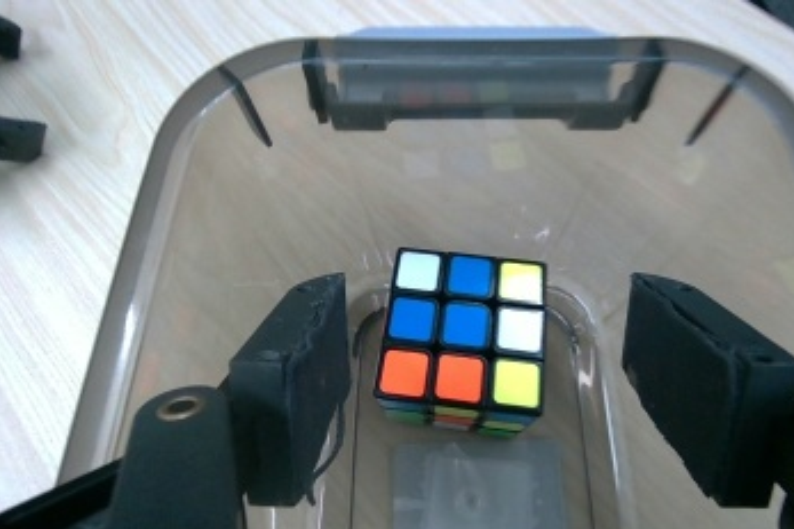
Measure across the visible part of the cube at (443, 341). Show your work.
Actual size ≈ 5.4 cm
Edge pixels: (383, 335), (543, 351)
Size in pixels = √((543 - 383)² + (351 - 335)²) = 161 px
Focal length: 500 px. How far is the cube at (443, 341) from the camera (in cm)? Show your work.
Depth = focal length · actual size / size in pixels = 500 · 5.4 / 161 = 16.8 cm
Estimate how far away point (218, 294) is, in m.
0.244
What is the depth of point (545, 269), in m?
0.181
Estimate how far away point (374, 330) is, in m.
0.236
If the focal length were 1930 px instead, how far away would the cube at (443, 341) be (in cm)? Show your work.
Depth = focal length · actual size / size in pixels = 1930 · 5.4 / 161 = 64.7 cm
